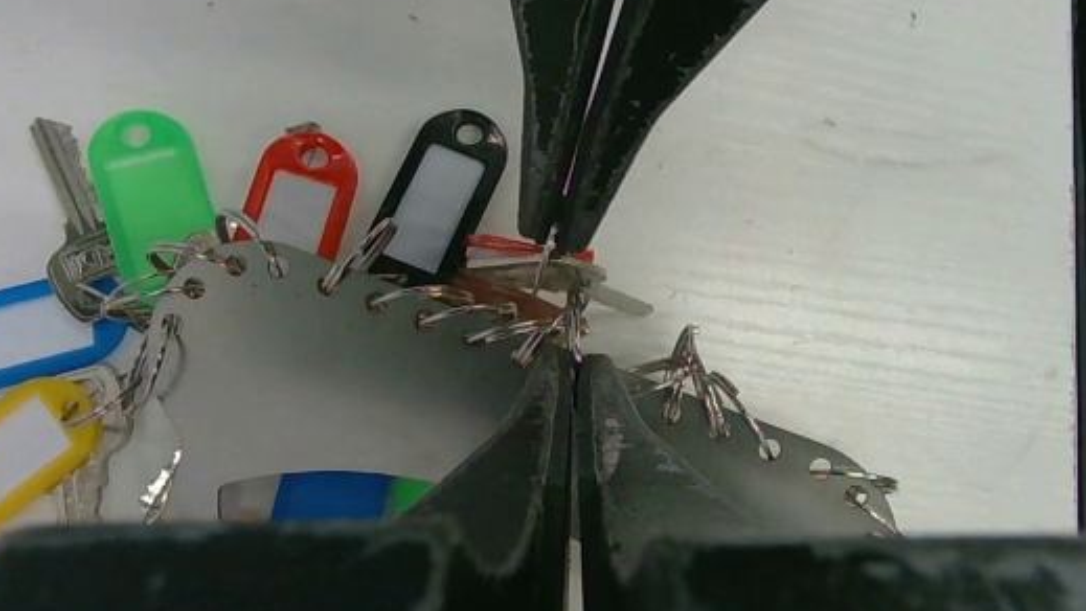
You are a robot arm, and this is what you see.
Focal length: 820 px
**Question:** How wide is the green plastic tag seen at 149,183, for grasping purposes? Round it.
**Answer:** 0.02 meters

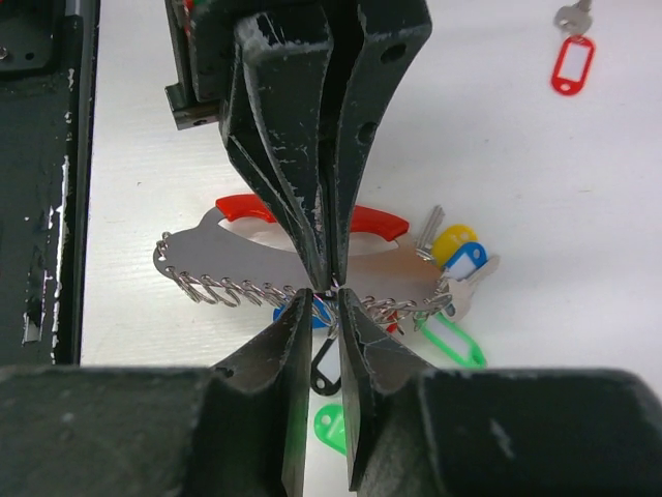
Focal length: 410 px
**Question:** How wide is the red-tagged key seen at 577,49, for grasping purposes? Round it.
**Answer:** 0.02 meters

